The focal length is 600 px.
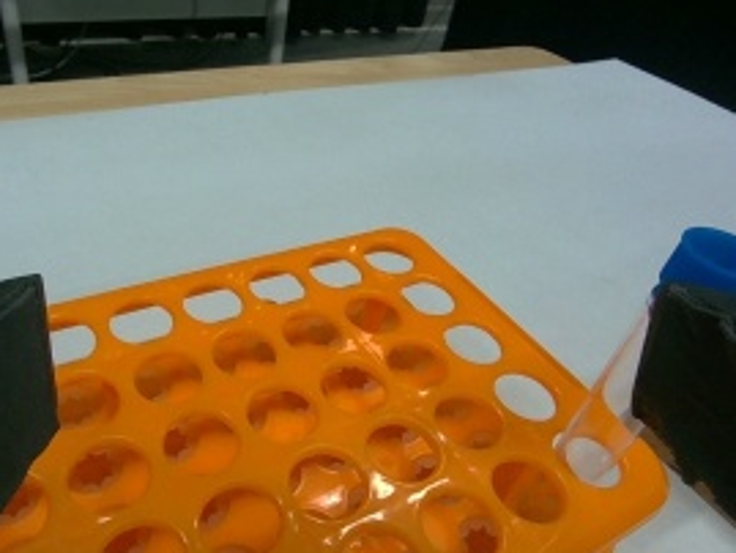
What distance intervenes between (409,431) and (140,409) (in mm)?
70

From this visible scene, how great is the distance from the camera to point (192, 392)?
0.156m

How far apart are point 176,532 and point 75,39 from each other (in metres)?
2.168

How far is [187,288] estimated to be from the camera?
17.9 cm

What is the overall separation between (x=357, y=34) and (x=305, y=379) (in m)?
2.592

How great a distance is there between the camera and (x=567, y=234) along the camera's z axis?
351 mm

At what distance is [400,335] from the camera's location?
0.185 metres

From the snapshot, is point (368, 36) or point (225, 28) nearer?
point (225, 28)

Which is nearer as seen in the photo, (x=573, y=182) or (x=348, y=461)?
(x=348, y=461)

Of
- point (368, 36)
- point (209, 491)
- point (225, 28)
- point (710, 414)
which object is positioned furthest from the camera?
point (368, 36)

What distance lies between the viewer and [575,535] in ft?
0.478

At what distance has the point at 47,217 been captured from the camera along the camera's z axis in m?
0.267

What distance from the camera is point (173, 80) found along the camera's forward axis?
18.11 inches

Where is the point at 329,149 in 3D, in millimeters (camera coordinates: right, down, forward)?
(-25, -80, 375)

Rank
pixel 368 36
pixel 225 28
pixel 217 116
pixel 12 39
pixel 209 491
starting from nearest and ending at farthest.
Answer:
pixel 209 491 → pixel 217 116 → pixel 12 39 → pixel 225 28 → pixel 368 36

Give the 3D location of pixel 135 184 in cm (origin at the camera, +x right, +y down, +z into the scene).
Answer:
(-12.4, -4.9, 30.3)

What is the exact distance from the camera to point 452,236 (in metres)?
0.325

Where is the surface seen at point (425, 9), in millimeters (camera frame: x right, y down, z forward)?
(242, -1168, 2652)

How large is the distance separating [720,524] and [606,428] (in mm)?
102

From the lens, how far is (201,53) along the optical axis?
205.6 centimetres

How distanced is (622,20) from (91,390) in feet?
4.123

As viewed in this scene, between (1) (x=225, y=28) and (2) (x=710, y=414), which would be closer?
(2) (x=710, y=414)

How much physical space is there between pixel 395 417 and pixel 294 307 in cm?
4.7
